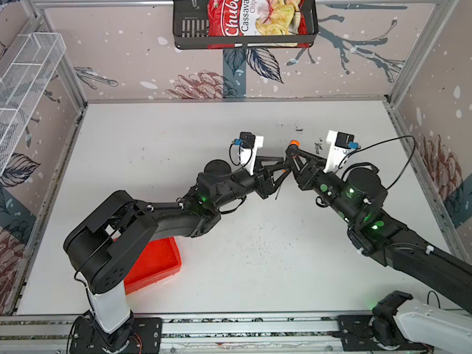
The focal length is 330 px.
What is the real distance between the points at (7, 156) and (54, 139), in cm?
45.3
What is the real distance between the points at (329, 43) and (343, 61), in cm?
9.9
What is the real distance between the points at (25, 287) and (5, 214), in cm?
19.2
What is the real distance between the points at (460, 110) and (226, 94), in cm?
74.0
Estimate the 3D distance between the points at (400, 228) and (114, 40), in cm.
95.9
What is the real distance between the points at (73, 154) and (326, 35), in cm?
92.7
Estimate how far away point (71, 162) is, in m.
1.078
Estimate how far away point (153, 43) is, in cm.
109.5
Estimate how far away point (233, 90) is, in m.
1.253
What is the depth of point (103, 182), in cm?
101.0
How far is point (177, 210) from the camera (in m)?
0.613
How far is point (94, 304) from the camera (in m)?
0.562
